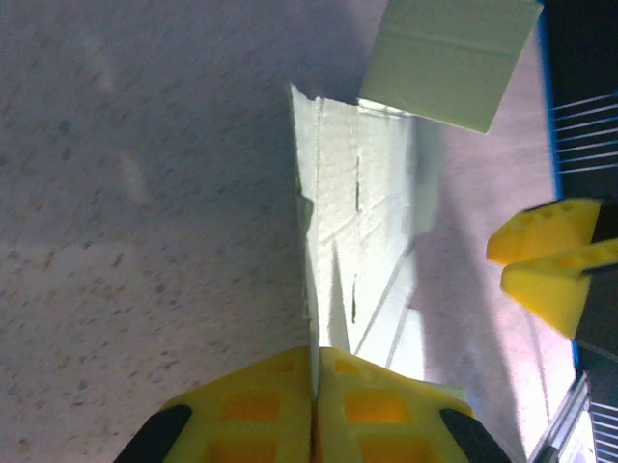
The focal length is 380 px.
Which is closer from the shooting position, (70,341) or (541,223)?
(70,341)

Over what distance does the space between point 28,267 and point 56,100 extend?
0.236 ft

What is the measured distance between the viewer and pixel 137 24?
0.184 meters

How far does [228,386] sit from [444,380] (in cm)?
34.4

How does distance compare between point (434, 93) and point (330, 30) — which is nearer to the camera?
point (434, 93)

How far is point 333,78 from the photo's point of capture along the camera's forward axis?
27.6cm

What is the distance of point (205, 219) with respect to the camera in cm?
20.4

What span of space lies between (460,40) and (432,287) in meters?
0.252

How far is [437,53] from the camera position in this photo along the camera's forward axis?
14.1cm

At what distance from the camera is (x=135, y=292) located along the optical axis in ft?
0.586

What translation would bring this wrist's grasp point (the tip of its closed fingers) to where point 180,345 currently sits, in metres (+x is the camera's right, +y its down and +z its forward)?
(-0.067, 0.025, 0.098)

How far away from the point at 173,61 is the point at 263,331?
0.158m

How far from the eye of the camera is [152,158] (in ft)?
0.611

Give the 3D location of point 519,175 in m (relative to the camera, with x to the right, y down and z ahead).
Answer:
(0.287, -0.076, 0.510)

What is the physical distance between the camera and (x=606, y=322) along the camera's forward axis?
0.169 metres

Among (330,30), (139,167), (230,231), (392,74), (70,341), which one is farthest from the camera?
(330,30)

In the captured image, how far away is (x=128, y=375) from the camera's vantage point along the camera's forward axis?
0.175 m

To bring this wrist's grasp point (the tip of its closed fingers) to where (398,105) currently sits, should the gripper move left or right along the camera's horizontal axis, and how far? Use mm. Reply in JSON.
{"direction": "right", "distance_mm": 33}

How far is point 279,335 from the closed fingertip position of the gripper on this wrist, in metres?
0.145

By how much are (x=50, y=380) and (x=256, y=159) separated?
0.149 m

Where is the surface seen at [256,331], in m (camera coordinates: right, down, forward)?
(-0.031, 0.059, 0.222)

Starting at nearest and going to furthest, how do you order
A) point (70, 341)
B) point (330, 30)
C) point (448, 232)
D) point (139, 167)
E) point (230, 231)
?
point (70, 341) → point (139, 167) → point (230, 231) → point (330, 30) → point (448, 232)

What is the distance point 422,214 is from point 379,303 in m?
0.103

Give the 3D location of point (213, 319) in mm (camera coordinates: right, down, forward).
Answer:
(-52, 48, 205)

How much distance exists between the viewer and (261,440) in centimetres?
5.7

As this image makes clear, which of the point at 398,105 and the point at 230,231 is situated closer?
the point at 398,105

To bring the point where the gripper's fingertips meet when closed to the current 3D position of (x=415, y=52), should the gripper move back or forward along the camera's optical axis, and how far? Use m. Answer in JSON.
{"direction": "forward", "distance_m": 0.046}
